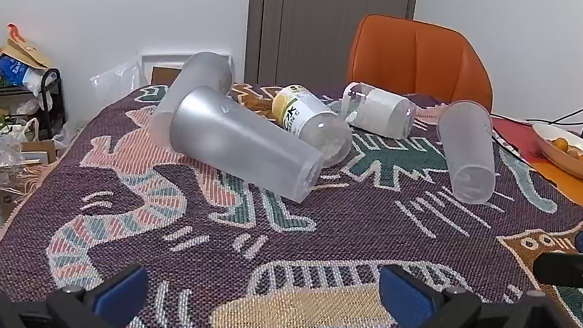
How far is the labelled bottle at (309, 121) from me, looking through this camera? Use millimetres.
413 millimetres
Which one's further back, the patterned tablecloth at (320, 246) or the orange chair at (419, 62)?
the orange chair
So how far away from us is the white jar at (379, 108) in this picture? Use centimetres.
49.8 centimetres
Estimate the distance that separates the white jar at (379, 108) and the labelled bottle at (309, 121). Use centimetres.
14.4 centimetres
